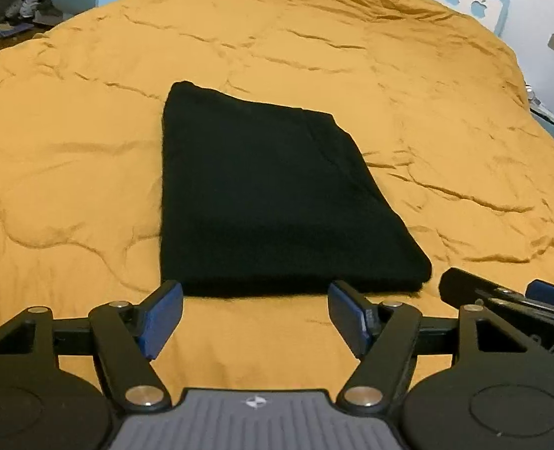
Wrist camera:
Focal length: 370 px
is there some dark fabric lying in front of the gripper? yes, there's a piece of dark fabric lying in front of it.
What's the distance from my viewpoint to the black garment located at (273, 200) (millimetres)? The black garment located at (273, 200) lies at roughly 433 mm from the camera.
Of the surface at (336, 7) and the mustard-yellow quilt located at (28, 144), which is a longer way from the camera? Out of the surface at (336, 7) and the mustard-yellow quilt located at (28, 144), the one further from the camera is the surface at (336, 7).
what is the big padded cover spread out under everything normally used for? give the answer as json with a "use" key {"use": "keeping warm in bed"}
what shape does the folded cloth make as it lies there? it's roughly a trapezoid, narrower at the top and wider at the bottom.
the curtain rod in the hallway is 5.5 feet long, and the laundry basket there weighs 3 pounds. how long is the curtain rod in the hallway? 5.5 feet
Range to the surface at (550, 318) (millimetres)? From the lens, the surface at (550, 318) is about 131 mm away.
